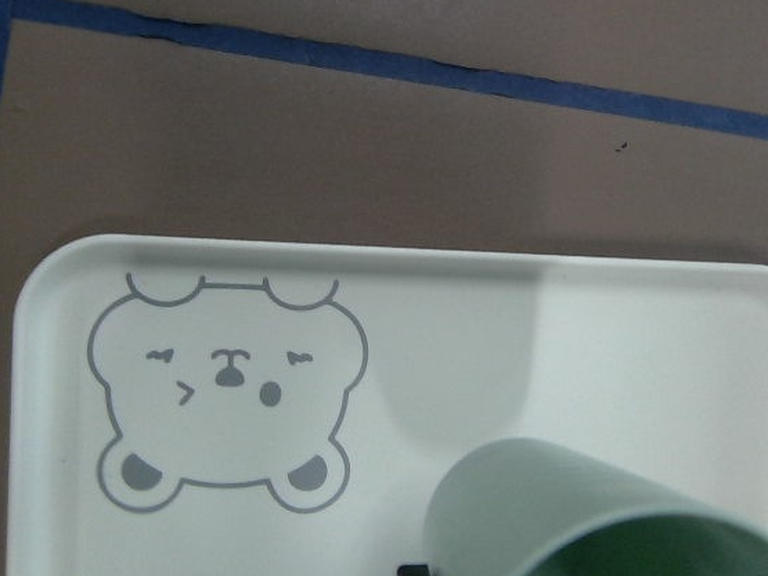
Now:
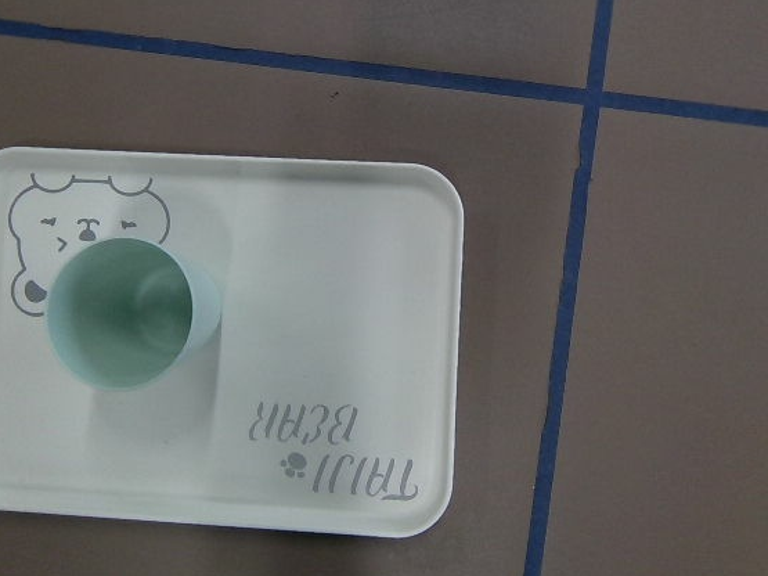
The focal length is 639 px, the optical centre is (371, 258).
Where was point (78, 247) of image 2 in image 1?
[214, 396]
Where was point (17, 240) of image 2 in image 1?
[105, 387]
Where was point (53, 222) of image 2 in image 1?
[168, 356]
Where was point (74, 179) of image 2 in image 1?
[203, 283]
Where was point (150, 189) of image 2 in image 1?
[334, 298]
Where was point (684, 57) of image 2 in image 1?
out of view
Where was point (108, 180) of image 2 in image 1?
[263, 285]
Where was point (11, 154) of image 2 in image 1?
[95, 246]
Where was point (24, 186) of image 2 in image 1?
[114, 295]
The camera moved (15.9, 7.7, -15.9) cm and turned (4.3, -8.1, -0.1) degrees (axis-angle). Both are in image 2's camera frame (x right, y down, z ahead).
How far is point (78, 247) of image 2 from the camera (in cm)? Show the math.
Same point in image 1: (214, 396)
Lens distortion: small
Without the rotation = (214, 396) rotated by (-4.3, 8.1, 0.1) degrees = (305, 443)
Parallax in x = 305 - 78 = 227 px
Pixels from centre = 305 - 371 = -66 px
Depth = (focal length * move right - pixels from centre * move ahead) / parallax = (639 * 15.9 - (-66) * (-15.9)) / 227 = (10160.1 - 1049.4) / 227 = 9110.7 / 227 = 40.1 cm
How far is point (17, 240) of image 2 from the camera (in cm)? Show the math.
Same point in image 1: (105, 387)
Lens distortion: small
Without the rotation = (105, 387) rotated by (-4.3, 8.1, 0.1) degrees = (202, 430)
Parallax in y = 430 - 240 = 190 px
Pixels from centre = 430 - 258 = 172 px
Depth = (focal length * move down - pixels from centre * move ahead) / parallax = (639 * 7.7 - 172 * (-15.9)) / 190 = (4920.3 - (-2734.8)) / 190 = 7655.1 / 190 = 40.3 cm
